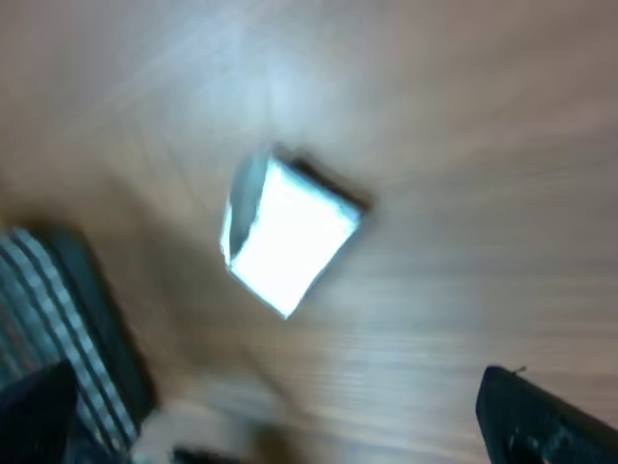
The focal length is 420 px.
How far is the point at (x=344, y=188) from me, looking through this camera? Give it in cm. The depth is 30 centimetres.
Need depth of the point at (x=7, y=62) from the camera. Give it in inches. Roughly 17 inches from the viewpoint.
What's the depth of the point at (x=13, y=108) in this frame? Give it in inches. 18 inches, roughly.
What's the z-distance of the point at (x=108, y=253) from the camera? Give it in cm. About 48 centimetres from the camera.
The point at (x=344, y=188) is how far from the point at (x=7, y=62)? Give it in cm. Just about 40 centimetres.
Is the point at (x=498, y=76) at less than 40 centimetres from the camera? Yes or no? yes
